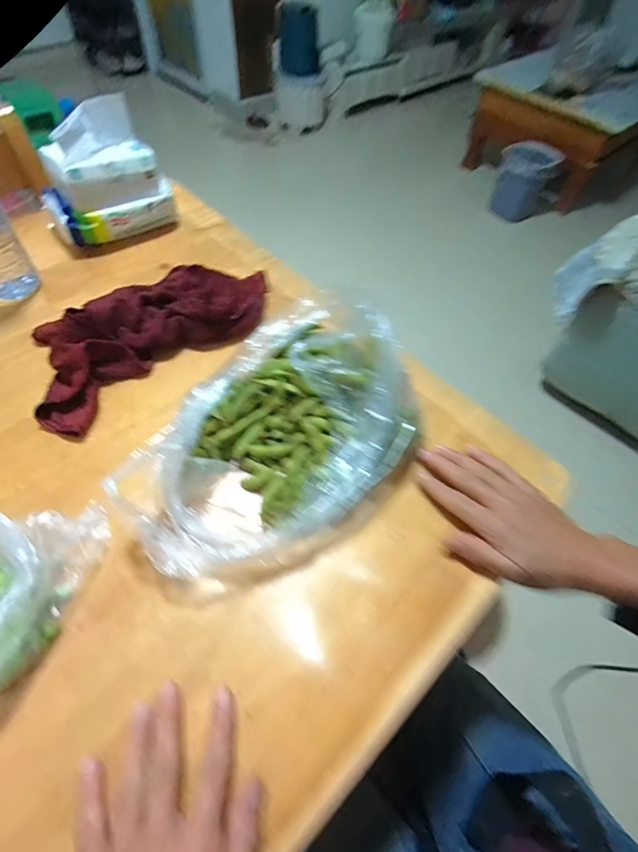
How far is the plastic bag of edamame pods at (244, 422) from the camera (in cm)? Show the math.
Opposite edges: (149, 559), (393, 333)
True size ~ 30.7 cm
Size in the image = sqrt((393 - 149)**2 + (559 - 333)**2) = 333 px
Focal length ~ 410 px
Depth = focal length * true size / size in the image = 410 * 30.7 / 333 = 37.8 cm
